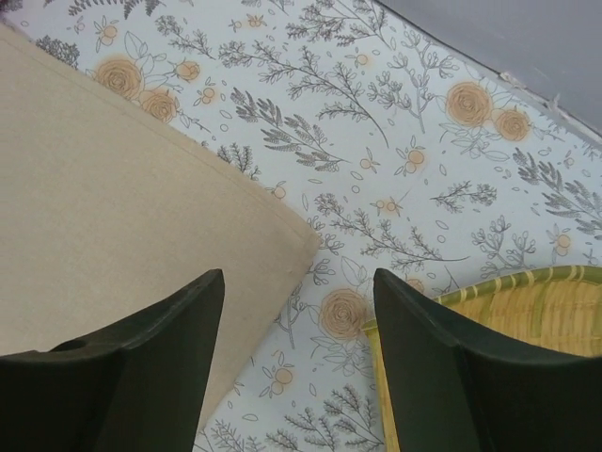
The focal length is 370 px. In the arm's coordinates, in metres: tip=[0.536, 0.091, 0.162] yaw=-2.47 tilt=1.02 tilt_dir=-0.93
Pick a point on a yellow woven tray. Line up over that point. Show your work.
Yellow woven tray: at (548, 308)
Going straight down, the gripper lands at: (291, 280)
Error right in the picture ≈ 0.192 m
Error up in the picture ≈ -0.020 m
Picture right, in the arm's axes = (cos(yaw), sin(yaw)) = (cos(-2.47), sin(-2.47)) = (-0.783, -0.622)
Picture up, in the arm's axes = (-sin(yaw), cos(yaw)) = (0.622, -0.783)
Move = error right * picture right + error up * picture up = 0.192 * (-0.783, -0.622) + (-0.020) * (0.622, -0.783) = (-0.163, -0.104) m
Goal = tip + move = (0.536, 0.091) + (-0.163, -0.104) = (0.373, -0.013) m
Distance to move = sqrt((-0.163)^2 + (-0.104)^2) = 0.193 m
Lined up before the move (within 0.02 m)? 0.193 >= 0.02, so no
